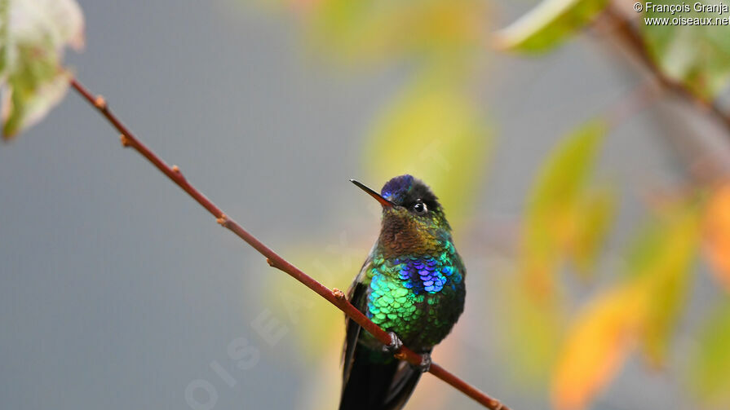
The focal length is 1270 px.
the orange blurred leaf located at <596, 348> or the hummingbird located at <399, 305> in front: hummingbird
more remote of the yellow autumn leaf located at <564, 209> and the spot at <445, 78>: spot at <445, 78>
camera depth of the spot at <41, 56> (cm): 31
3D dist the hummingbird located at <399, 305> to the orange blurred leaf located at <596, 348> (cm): 13
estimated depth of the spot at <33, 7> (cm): 32
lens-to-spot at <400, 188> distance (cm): 37
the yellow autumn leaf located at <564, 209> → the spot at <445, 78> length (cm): 14
